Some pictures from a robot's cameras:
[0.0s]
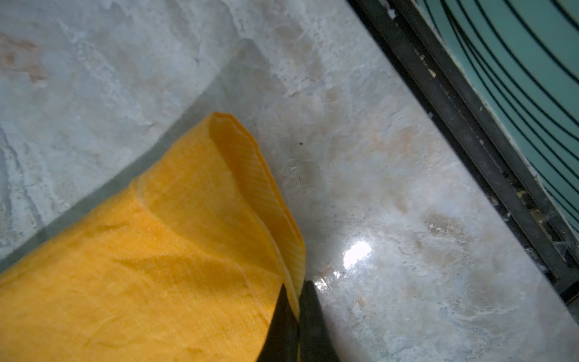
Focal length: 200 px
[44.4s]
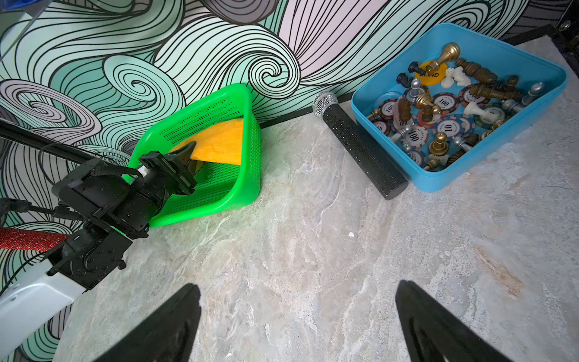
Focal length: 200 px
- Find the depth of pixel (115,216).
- 30.5 centimetres
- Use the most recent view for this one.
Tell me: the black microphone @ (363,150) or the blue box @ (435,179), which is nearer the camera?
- the blue box
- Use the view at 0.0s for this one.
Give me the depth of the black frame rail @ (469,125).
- 11.3 centimetres
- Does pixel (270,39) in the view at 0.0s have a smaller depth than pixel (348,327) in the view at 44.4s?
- yes
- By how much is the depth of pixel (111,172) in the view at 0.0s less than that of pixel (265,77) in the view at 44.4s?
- 31.0 centimetres
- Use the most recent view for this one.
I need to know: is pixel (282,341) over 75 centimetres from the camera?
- no
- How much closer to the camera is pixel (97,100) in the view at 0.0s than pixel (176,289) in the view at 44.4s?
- 32.9 centimetres
